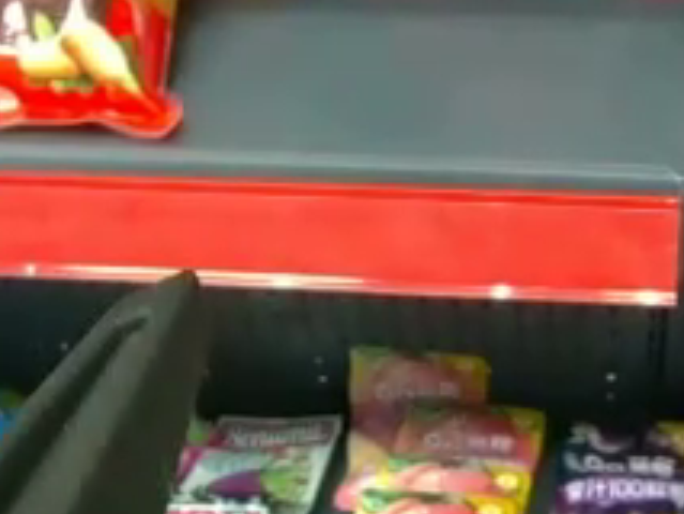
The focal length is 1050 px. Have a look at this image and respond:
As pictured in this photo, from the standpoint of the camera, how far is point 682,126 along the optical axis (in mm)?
412

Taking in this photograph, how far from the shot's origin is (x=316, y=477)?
79.1 centimetres

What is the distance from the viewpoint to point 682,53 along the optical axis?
0.462m

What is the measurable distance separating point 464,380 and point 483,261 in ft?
1.482

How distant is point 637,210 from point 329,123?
13.1 centimetres

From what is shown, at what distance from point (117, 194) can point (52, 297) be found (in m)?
0.505

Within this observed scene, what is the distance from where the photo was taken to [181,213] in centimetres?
42.5

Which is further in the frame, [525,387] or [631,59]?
[525,387]

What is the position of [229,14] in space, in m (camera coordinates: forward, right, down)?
(0.540, -0.050, -0.115)

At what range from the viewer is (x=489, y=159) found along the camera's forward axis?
1.309ft

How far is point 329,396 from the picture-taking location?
0.902 metres

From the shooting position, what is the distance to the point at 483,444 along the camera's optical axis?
0.787 metres

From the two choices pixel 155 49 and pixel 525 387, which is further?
pixel 525 387

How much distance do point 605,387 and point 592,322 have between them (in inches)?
2.41

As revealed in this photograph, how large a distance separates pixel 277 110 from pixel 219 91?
33mm

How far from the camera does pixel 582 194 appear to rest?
0.386 m

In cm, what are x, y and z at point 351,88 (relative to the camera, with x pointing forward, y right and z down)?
(46.3, 0.6, -7.0)

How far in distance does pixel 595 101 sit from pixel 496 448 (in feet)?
1.331

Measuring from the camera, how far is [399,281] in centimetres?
40.5

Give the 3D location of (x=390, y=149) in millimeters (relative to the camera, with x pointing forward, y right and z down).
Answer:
(414, 20, -40)
